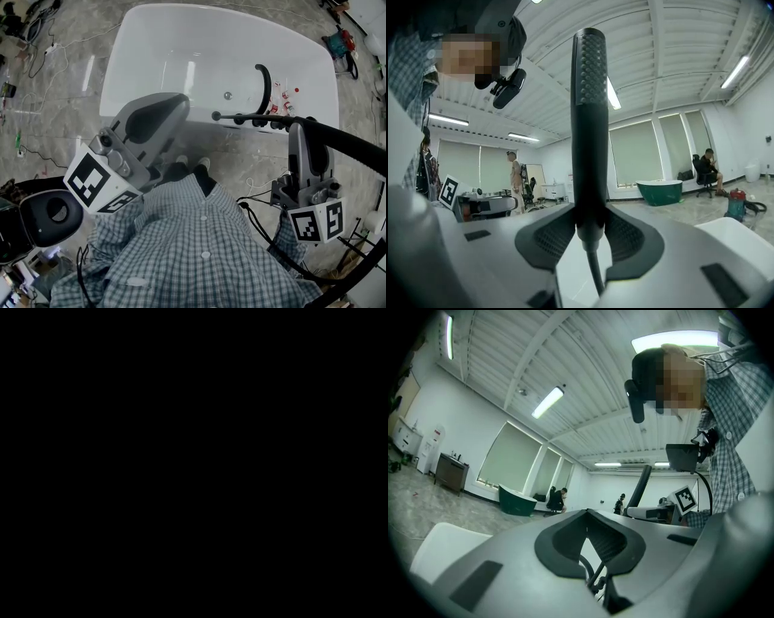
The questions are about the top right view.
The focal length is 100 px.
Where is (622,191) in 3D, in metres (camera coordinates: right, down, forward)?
(1.491, 1.357, 3.359)

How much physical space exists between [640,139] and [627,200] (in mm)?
2254

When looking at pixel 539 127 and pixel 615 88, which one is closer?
pixel 615 88

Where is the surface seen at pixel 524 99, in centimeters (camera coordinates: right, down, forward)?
(-148.0, -139.1, 229.5)

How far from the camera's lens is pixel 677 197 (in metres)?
1.929

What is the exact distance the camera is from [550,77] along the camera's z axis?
1.738 metres

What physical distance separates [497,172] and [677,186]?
268.83 inches

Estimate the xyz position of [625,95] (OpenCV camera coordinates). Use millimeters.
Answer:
(1241, -1663, 2451)

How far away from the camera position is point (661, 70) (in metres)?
1.304

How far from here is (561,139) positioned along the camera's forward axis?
4.695 metres

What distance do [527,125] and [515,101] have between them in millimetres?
1277

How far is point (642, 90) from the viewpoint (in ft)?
7.269

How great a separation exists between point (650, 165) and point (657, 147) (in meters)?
0.658

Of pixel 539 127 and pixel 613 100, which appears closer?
pixel 613 100

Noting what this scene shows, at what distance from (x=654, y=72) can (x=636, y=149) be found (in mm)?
2473

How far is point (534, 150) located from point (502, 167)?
1947mm

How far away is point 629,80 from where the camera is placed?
1.939 meters

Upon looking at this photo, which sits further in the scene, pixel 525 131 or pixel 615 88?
pixel 525 131

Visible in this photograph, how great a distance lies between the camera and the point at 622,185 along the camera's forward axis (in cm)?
351.0

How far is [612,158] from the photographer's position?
3725mm

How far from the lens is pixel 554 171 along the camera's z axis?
501.1 centimetres
